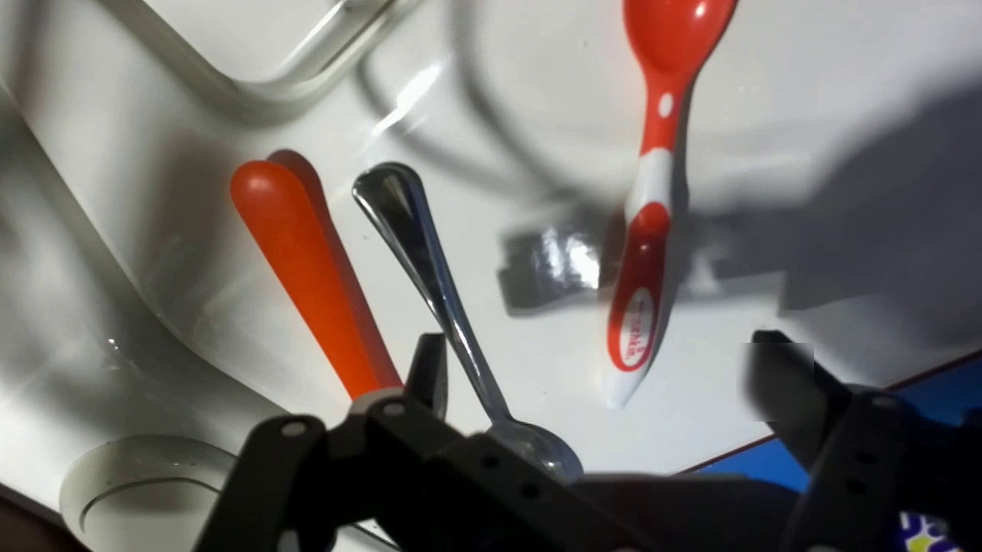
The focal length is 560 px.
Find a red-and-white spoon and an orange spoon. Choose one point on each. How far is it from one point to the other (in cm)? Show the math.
Red-and-white spoon: pixel (651, 184), depth ≈ 16.5 cm
Orange spoon: pixel (314, 279), depth ≈ 18.7 cm
Difference across the image ≈ 11.0 cm
Depth difference = 18.7 - 16.5 = 2.2 cm
Distance = √(difference across the image² + depth difference²) = √(11.0² + 2.2²) = 11.2 cm
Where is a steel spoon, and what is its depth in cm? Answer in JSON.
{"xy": [454, 322], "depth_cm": 20.3}
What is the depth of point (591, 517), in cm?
7.6
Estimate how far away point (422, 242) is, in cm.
18.3
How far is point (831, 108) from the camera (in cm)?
15.1
